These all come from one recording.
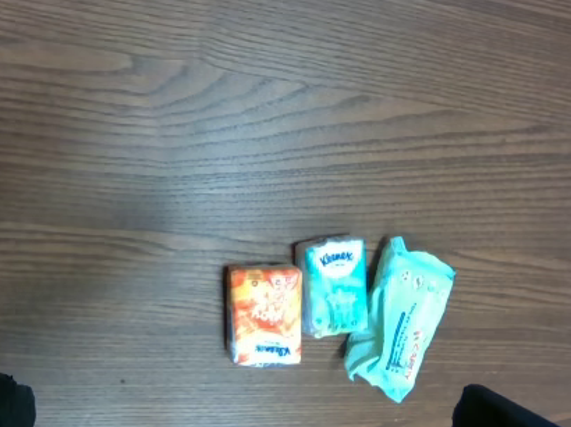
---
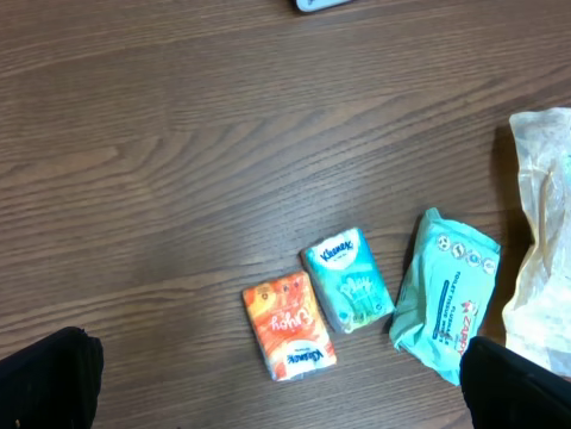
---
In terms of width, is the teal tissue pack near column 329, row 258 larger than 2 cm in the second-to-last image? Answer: Yes.
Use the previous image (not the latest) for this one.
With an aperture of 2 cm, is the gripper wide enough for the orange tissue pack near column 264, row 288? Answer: No.
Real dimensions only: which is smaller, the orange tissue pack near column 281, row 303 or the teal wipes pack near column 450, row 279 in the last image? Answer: The orange tissue pack.
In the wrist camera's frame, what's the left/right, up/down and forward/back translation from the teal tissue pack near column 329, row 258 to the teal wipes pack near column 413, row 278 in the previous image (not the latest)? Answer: Right: 7.4 cm; down: 1.8 cm; forward: 2.8 cm.
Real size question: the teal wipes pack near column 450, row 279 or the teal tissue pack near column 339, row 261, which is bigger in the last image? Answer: The teal wipes pack.
